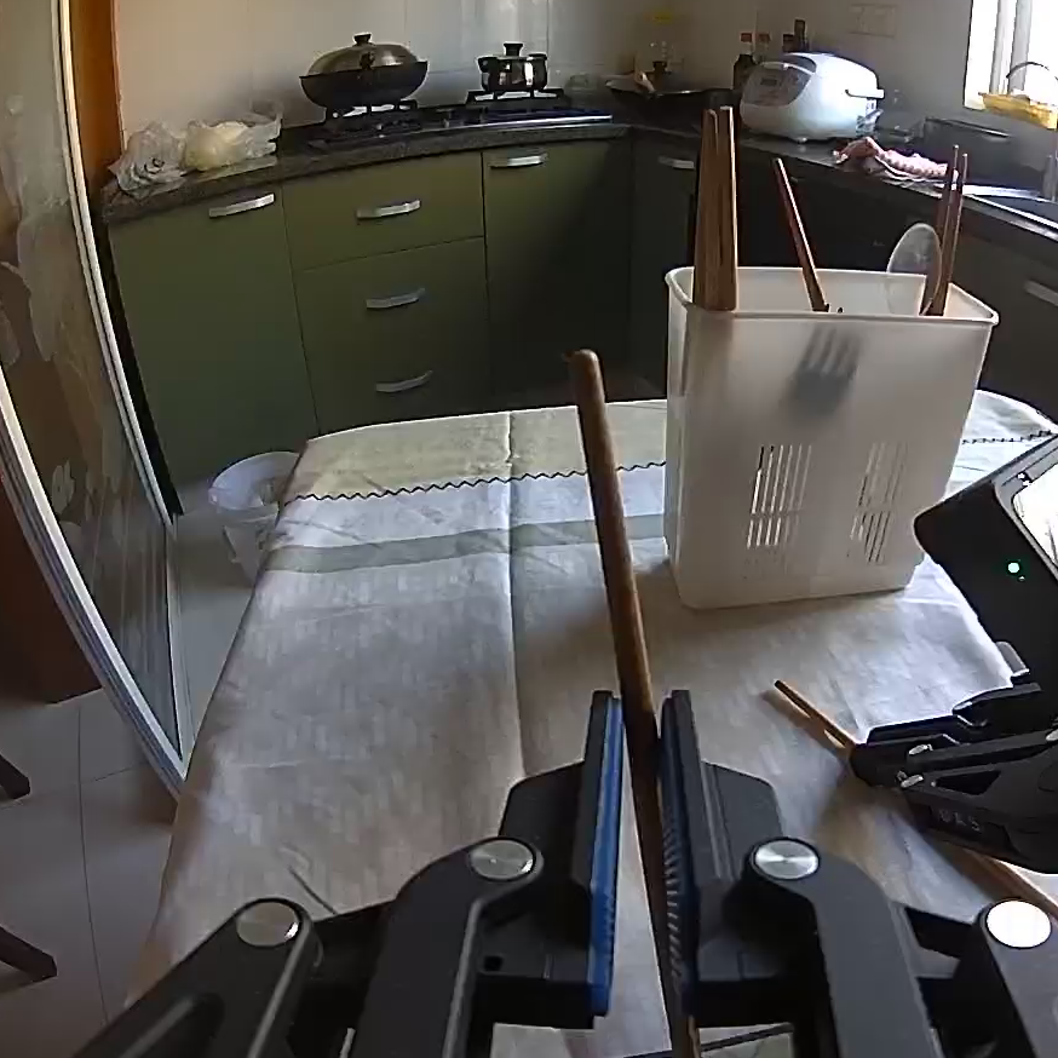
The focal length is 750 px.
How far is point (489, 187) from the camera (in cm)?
158.2
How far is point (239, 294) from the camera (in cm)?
141.4
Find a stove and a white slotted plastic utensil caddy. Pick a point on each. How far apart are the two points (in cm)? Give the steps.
Stove: pixel (532, 109), depth ≈ 171.3 cm
White slotted plastic utensil caddy: pixel (800, 481), depth ≈ 32.8 cm
Difference across the image ≈ 114.3 cm
Depth difference = 171.3 − 32.8 = 138.5 cm
Straight-line distance = √(difference across the image² + depth difference²) = √(114.3² + 138.5²) = 179.6 cm
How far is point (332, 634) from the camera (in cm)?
34.8
